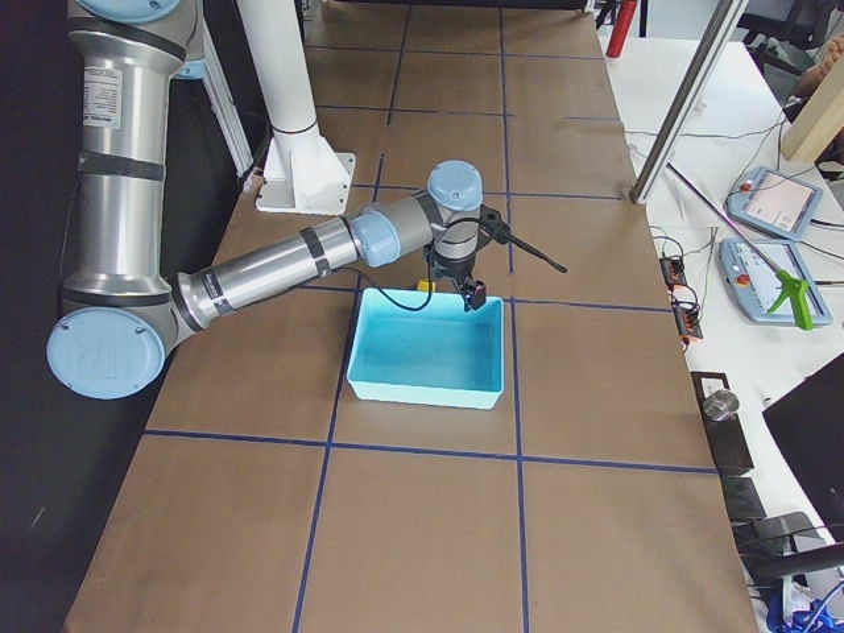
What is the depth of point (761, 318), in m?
1.307
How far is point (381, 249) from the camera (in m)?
0.671
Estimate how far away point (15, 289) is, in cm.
77.1
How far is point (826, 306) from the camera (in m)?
1.320
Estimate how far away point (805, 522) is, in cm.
102.1
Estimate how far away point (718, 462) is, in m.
1.018
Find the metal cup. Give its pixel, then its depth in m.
(720, 405), 1.083 m
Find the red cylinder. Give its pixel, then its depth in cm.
(623, 19), 200.9 cm
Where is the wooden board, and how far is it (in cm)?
(810, 133), 164.6 cm
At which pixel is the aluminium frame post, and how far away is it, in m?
(720, 27), 1.029 m
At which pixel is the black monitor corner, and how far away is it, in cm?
(806, 425), 90.7 cm
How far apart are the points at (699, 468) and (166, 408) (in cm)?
113.2
